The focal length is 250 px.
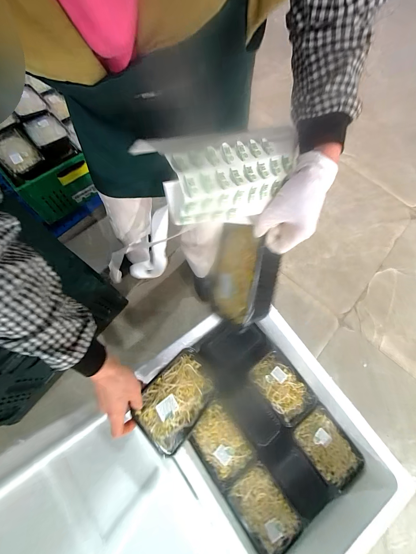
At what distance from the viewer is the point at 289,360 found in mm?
727

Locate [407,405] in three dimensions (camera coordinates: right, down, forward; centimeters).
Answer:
(86.6, 55.6, 107.3)

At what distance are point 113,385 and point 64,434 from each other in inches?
6.08

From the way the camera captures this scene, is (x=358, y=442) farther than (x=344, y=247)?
No

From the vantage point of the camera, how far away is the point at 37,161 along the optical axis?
2.894 feet

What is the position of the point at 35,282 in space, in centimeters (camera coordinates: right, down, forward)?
(-21.3, 0.7, 30.6)

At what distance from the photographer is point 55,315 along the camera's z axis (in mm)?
311

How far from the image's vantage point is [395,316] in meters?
1.190

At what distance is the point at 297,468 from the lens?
655 mm

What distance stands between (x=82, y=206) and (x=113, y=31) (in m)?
1.130

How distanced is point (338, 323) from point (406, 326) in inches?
11.75

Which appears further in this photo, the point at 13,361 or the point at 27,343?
the point at 13,361

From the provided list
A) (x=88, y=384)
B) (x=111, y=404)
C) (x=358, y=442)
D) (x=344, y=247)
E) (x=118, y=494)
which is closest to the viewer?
(x=111, y=404)

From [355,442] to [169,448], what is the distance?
52.5cm

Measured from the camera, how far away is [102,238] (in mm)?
1280

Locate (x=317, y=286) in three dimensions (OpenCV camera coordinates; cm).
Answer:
(55.0, 4.8, 124.2)

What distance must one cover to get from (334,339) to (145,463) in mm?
998

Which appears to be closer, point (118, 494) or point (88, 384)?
point (118, 494)

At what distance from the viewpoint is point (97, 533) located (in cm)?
37.3

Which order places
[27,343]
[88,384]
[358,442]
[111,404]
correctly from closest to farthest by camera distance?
[27,343]
[111,404]
[358,442]
[88,384]

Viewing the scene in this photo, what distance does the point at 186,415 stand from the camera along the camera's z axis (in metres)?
0.485

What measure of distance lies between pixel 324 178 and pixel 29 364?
0.914m

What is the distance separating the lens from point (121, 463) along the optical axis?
1.533ft
